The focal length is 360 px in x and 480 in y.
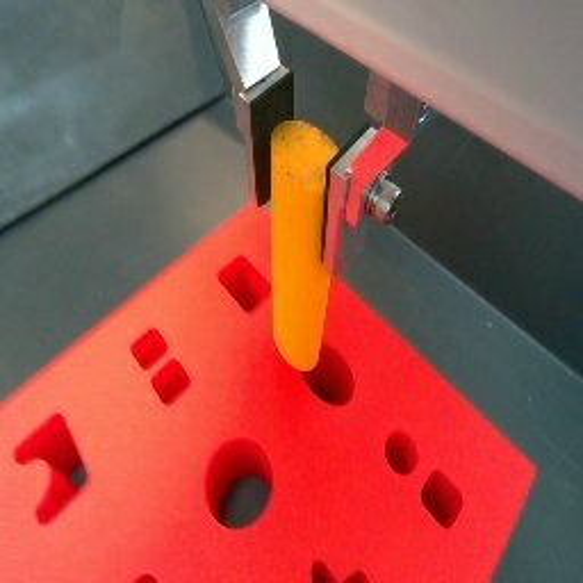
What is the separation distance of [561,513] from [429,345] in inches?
4.37

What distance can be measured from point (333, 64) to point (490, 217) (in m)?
0.17

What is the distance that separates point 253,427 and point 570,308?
236mm

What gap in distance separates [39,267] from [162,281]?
156mm

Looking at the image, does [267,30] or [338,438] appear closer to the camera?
[267,30]

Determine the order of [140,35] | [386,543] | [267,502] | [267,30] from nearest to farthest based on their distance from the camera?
1. [267,30]
2. [386,543]
3. [267,502]
4. [140,35]

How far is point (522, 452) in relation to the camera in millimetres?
240

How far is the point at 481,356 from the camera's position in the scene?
0.28m

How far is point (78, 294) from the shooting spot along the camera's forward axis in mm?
306

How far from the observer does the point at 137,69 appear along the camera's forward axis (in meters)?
0.41

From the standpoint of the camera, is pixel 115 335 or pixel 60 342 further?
pixel 60 342

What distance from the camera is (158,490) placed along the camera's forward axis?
181 mm

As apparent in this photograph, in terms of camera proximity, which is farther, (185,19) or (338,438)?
(185,19)

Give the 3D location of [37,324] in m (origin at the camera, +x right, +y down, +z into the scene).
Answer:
(-0.204, 0.021, 0.291)

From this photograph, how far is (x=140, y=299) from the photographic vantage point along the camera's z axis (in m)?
0.24

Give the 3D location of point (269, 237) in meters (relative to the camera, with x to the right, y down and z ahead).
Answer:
(-0.011, -0.030, 0.269)

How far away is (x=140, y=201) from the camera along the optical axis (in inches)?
14.33

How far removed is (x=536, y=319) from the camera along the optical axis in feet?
0.90

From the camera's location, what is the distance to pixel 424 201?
0.31 meters

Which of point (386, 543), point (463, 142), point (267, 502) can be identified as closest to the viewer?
point (386, 543)

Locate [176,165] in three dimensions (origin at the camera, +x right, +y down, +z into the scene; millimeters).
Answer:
(-120, -105, 392)

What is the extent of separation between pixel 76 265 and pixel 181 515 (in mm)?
226

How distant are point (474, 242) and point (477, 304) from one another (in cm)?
4.0
